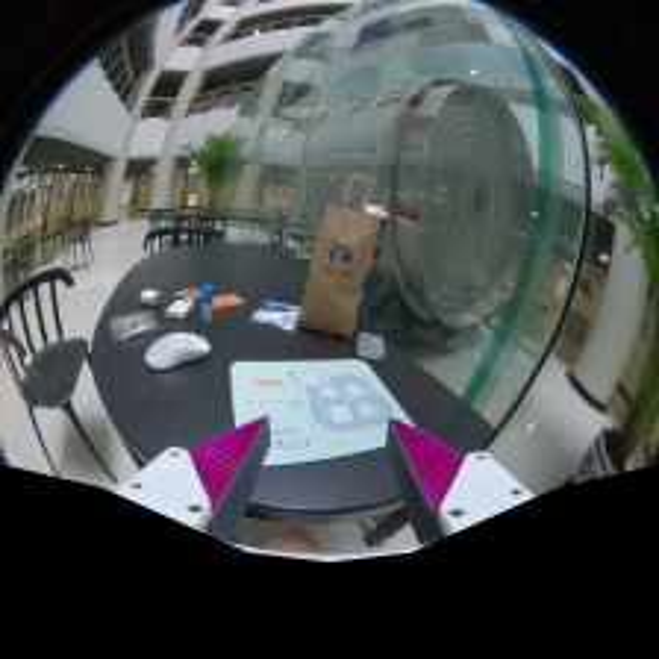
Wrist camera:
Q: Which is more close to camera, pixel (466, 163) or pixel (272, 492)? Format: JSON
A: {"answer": "pixel (272, 492)"}
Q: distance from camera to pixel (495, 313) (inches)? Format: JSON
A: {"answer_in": 16.8}
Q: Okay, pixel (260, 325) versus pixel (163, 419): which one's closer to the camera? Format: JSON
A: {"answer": "pixel (163, 419)"}
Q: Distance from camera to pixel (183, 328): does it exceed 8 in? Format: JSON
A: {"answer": true}
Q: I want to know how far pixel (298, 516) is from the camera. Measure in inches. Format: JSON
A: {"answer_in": 8.8}
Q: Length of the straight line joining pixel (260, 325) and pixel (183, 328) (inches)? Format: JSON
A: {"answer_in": 7.0}
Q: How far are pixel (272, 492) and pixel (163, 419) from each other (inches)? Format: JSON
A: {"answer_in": 6.9}
